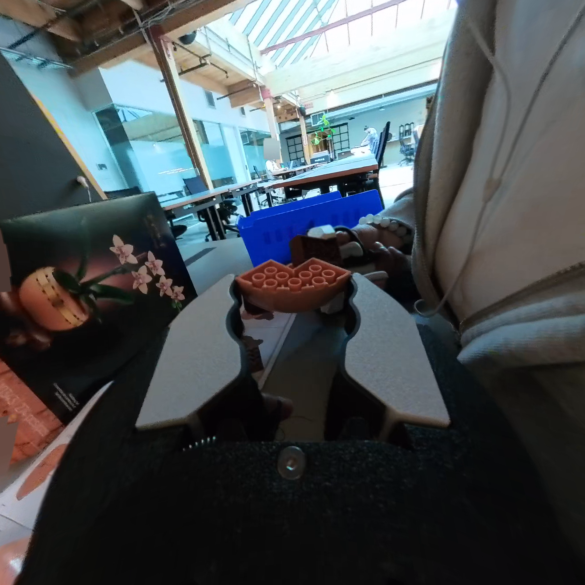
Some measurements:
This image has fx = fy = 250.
Quick one: the spot at pixel (433,19) nearer the lens than the spot at pixel (66,292)?
no

Check whether the spot at pixel (309,172) lies at a greater depth than the spot at pixel (112,362).
yes

Who's closer to the camera, the spot at pixel (473,255) or the spot at pixel (267,201)?
spot at pixel (473,255)

what is distance between the spot at pixel (145,30) and the spot at pixel (112,362)
Use metres. No need to be exact. Number only.
5.3

Find the depth of the spot at pixel (145,30). Use metres. No need to be exact. Number only.
3.5

Length of the straight line joining the spot at pixel (473,255) and the spot at pixel (267,201) in metres? No need to be exact. Number only.
4.9

